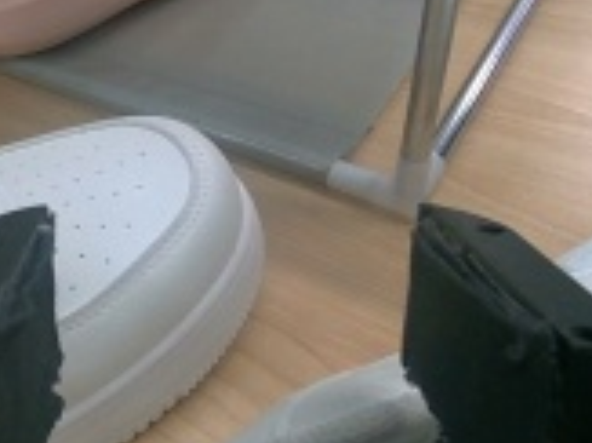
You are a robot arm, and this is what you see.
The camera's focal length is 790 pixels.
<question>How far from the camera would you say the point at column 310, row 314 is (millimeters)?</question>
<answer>Roughly 266 mm.</answer>
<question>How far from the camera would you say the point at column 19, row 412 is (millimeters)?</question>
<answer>Roughly 77 mm.</answer>
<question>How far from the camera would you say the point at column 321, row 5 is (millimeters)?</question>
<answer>Roughly 386 mm.</answer>
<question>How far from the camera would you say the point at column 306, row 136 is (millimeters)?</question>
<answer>Roughly 321 mm.</answer>
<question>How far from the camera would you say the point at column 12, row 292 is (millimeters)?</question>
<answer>Roughly 78 mm.</answer>
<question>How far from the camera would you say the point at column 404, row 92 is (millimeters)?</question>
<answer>Roughly 344 mm.</answer>
